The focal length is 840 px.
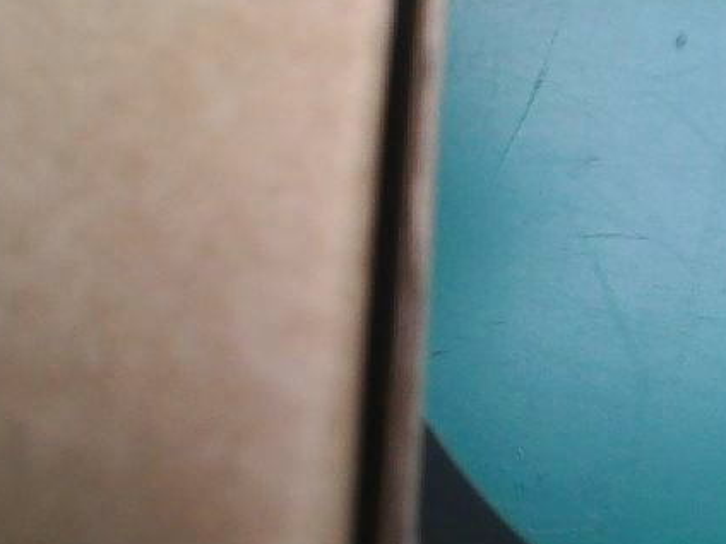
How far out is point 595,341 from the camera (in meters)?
0.240

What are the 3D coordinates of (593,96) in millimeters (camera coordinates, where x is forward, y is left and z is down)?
(224, -61, -46)

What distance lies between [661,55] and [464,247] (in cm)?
7.1

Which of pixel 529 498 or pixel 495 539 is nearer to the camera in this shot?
pixel 495 539

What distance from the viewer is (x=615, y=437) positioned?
0.246 meters

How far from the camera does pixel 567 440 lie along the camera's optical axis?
0.247 m

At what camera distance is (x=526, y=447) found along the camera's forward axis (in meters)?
0.248

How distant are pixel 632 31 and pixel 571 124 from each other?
0.028 m

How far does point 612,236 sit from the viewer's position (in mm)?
233

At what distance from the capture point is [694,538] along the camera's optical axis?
25.2 cm

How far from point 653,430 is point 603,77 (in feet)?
0.326

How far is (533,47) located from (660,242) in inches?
2.48

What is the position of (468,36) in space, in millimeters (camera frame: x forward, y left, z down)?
(221, -28, -62)

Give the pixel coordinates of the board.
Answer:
[76, 255]

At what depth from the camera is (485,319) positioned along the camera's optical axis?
24.0 centimetres

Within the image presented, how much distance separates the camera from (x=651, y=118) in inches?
8.84

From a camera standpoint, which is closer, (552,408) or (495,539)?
(495,539)
